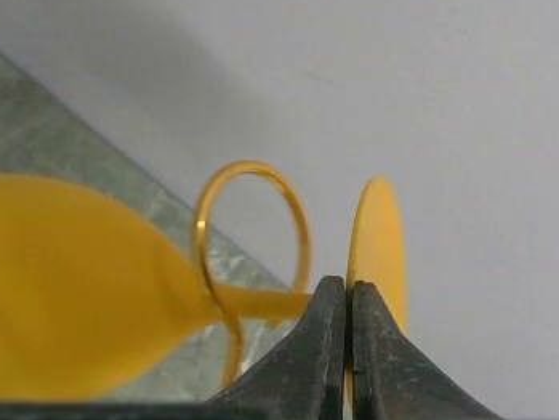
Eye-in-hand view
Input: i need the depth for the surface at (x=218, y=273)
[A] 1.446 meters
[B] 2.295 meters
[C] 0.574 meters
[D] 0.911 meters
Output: [C]
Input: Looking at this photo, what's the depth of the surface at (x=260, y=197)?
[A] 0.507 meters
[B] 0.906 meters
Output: [A]
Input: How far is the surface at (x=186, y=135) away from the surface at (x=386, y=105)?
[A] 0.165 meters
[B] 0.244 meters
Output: [A]
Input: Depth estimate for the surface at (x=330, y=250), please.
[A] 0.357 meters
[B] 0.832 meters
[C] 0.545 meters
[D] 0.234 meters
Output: [C]
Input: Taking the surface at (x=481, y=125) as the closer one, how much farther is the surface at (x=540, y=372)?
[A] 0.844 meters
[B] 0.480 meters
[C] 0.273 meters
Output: [C]
